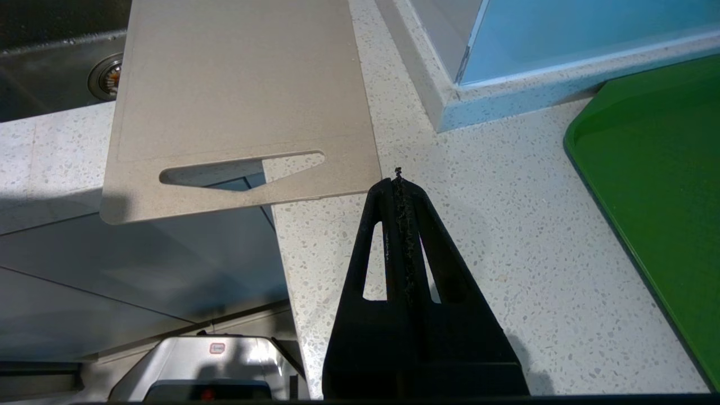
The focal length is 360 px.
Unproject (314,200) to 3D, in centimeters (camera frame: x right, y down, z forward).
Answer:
(-4.2, -0.4, 32.7)

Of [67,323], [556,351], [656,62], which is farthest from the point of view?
[67,323]

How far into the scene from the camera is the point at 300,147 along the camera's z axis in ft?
1.136

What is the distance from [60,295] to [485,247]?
644 mm

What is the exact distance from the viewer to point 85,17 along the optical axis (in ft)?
2.122

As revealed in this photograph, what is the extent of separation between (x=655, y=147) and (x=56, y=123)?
592 mm

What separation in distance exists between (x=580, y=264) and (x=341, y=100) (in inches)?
10.41

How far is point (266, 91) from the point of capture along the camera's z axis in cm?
37.2

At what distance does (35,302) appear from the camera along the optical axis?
56.3cm

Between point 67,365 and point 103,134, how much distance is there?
1.014 m

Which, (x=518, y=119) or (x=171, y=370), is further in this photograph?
(x=171, y=370)

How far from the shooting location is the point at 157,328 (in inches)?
37.42

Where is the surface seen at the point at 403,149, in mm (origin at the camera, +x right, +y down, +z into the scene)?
(41, -53, 349)

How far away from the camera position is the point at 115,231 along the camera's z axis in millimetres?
431

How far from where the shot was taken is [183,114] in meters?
0.360

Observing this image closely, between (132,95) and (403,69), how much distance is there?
281 mm

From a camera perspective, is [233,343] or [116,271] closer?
[116,271]

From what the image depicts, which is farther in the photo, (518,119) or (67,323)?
(67,323)

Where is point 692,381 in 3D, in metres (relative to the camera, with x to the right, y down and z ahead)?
(0.243, 0.129, 0.265)

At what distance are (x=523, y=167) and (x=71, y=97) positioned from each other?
73.5 centimetres

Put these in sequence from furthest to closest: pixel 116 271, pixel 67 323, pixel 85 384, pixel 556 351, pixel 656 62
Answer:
pixel 85 384, pixel 67 323, pixel 116 271, pixel 656 62, pixel 556 351

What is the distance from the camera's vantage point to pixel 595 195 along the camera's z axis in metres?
0.324

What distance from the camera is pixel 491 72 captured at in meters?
0.319
